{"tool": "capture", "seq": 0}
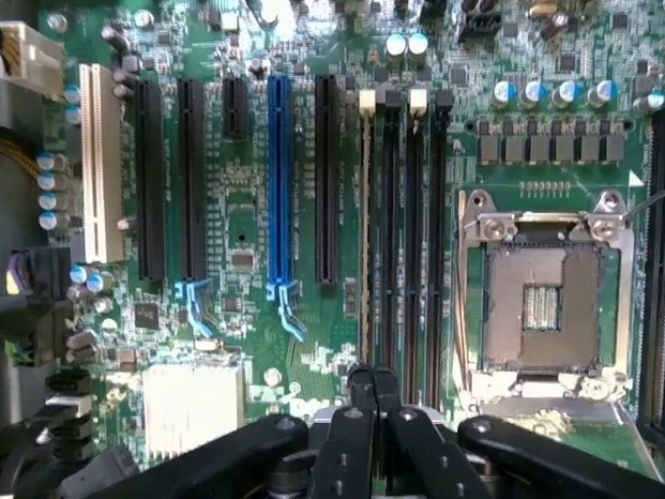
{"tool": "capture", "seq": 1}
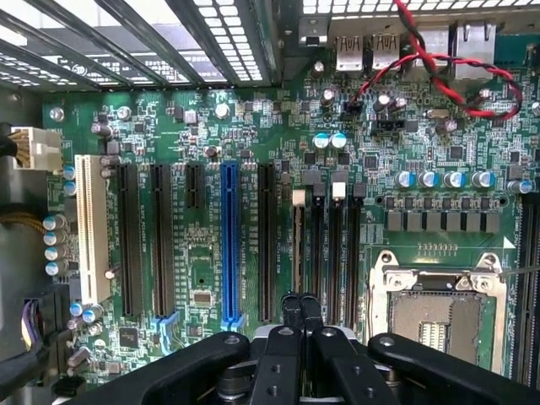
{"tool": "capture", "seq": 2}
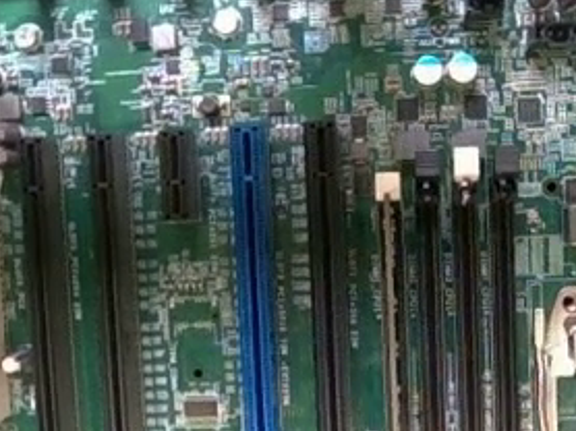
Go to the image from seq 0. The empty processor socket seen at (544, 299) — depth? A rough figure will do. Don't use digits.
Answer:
seven inches
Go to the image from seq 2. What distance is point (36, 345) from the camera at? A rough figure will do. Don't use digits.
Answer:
nine inches
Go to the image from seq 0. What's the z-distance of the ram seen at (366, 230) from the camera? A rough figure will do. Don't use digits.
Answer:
seven inches
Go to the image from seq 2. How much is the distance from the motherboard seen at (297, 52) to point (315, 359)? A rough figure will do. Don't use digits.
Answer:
three inches
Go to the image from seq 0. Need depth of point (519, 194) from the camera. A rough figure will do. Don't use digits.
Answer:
seven inches
